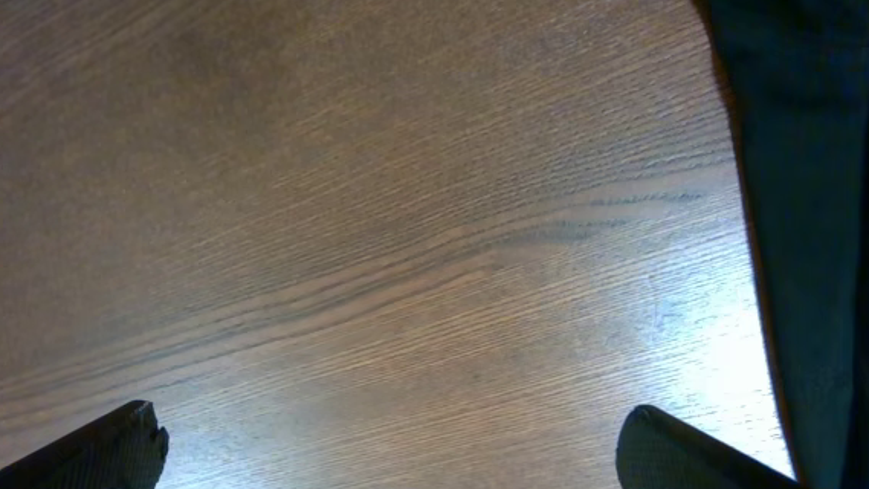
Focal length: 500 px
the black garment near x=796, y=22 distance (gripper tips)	0.228m
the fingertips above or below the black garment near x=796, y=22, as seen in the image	below
